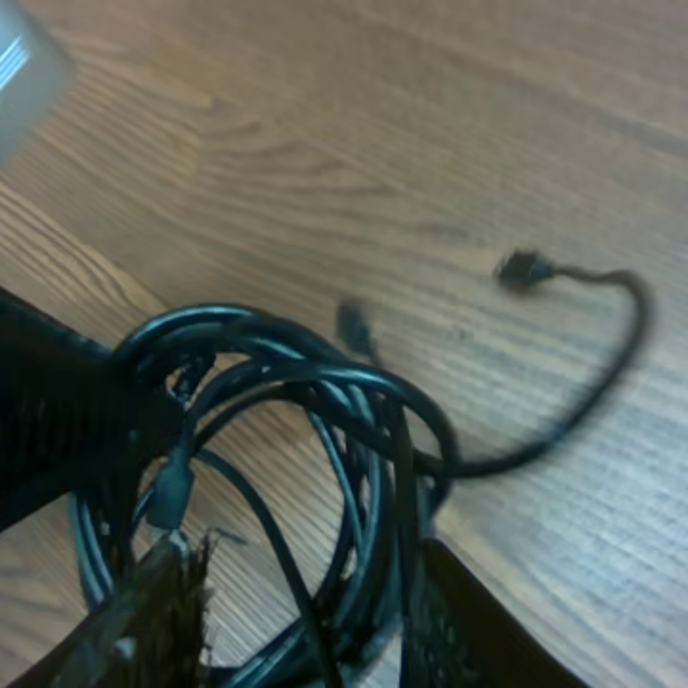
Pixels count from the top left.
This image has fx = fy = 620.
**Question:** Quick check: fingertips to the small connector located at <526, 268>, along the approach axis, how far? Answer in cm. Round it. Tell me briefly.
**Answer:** About 22 centimeters along the axis.

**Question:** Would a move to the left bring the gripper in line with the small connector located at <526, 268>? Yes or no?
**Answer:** no

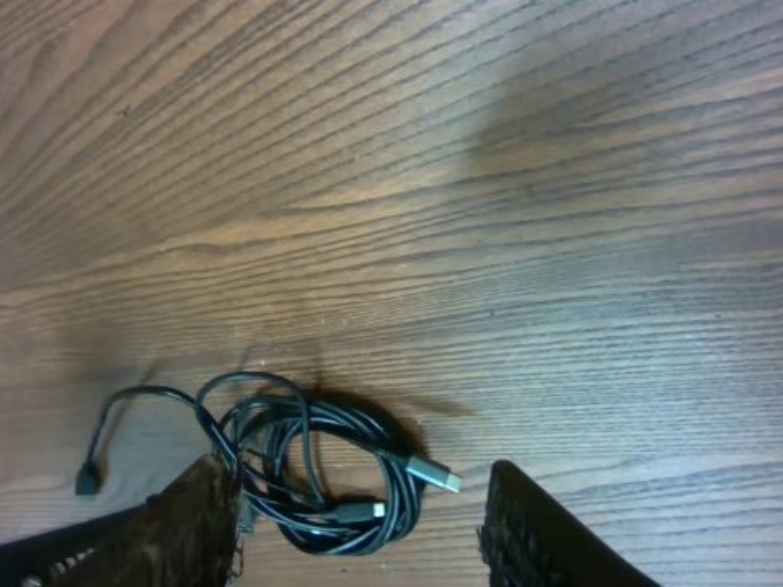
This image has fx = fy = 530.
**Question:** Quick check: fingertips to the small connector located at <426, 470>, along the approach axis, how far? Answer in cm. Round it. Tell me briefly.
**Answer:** About 16 centimeters along the axis.

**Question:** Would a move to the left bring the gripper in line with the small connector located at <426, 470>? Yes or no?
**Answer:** no

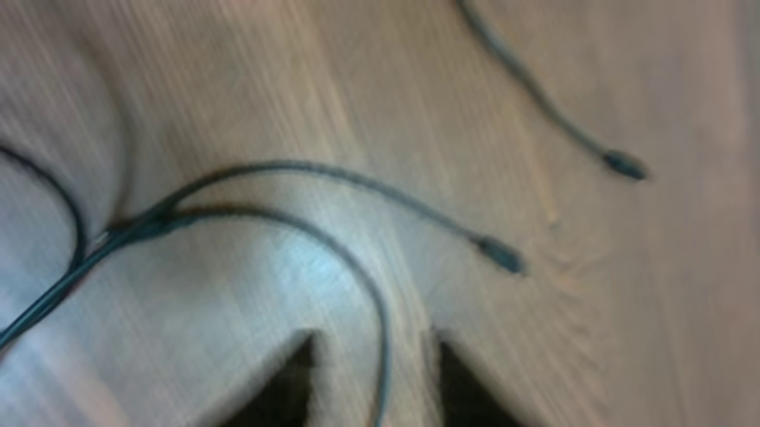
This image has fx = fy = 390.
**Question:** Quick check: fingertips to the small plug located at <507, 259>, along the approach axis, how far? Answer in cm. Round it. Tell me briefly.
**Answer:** About 15 centimeters along the axis.

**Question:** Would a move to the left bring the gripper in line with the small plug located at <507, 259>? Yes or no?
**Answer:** no

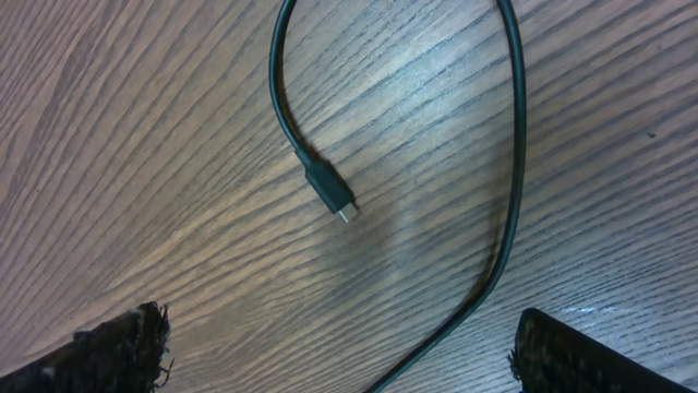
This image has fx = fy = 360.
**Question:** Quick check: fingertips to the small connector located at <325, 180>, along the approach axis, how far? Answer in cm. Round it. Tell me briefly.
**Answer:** About 8 centimeters along the axis.

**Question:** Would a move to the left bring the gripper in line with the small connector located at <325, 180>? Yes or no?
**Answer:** yes

